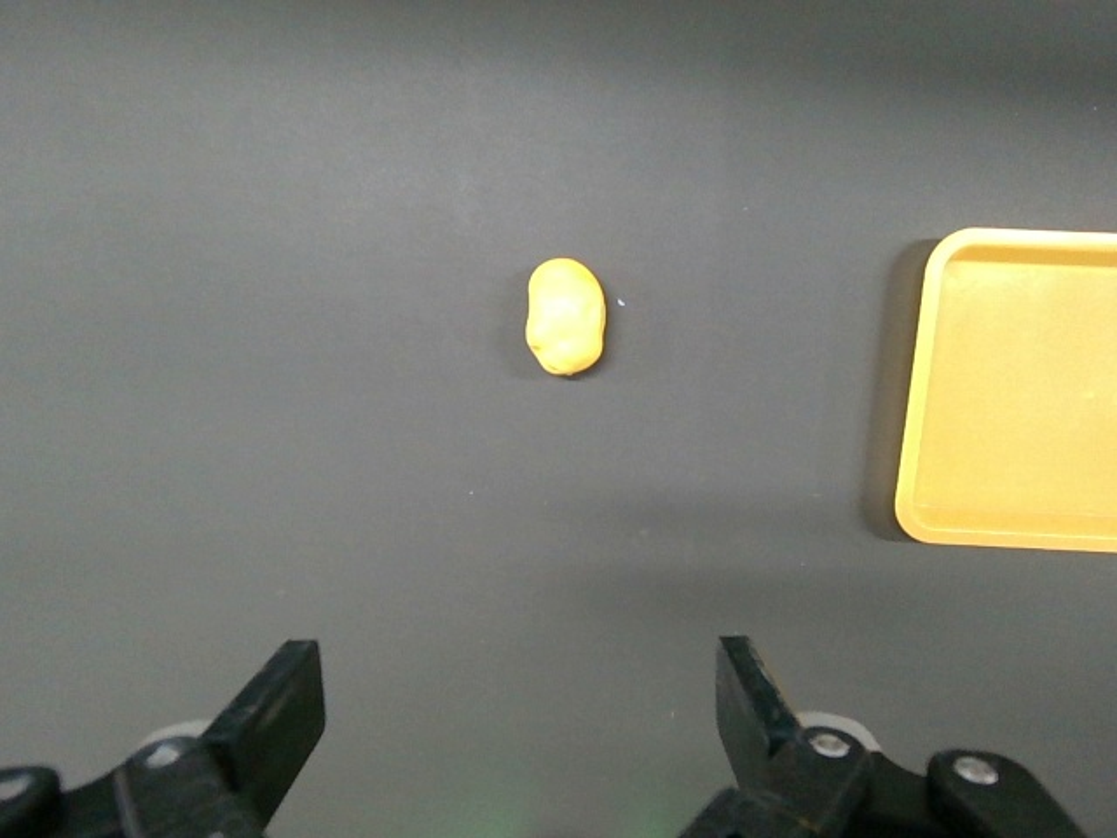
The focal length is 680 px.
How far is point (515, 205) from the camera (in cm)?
57.4
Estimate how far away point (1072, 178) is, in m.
0.552
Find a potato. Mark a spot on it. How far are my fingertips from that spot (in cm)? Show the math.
Where the fingertips would meet: pixel (521, 682), depth ≈ 16.4 cm
Potato: pixel (566, 318), depth ≈ 53.5 cm
Forward = object depth - fingertip depth = 53.5 - 16.4 = 37.1 cm
Right of the fingertips ≈ 1.2 cm
Down from the fingertips ≈ -14.7 cm
Distance = √(forward² + right² + down²) = √(37.1² + 1.2² + (-14.7)²) = 39.9 cm
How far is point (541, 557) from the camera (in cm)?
62.7
